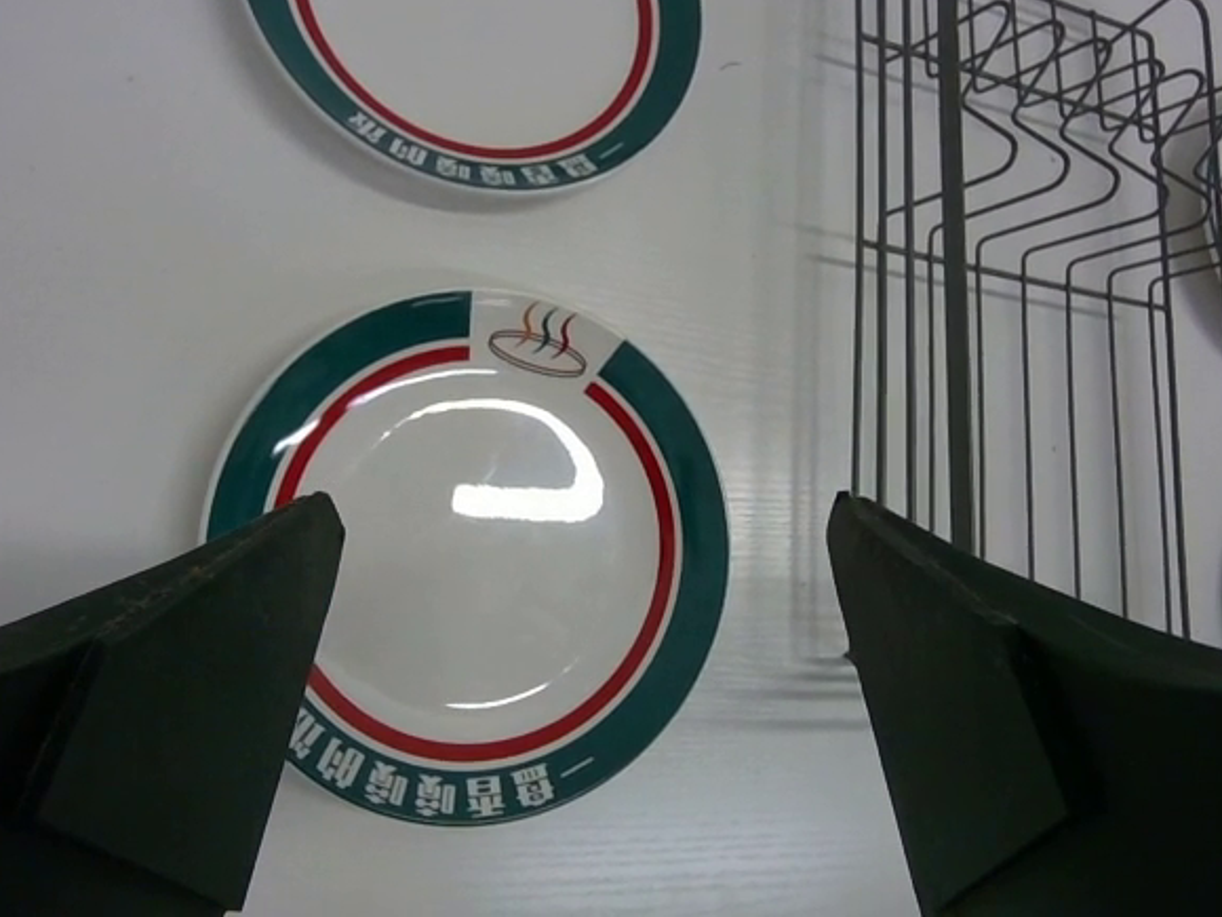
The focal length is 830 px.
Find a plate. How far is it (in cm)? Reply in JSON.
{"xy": [517, 473], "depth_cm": 33.5}
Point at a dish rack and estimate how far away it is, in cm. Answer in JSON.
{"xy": [1069, 399], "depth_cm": 44.8}
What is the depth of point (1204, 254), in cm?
50.5
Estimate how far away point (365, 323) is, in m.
0.311
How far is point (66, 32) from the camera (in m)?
0.304
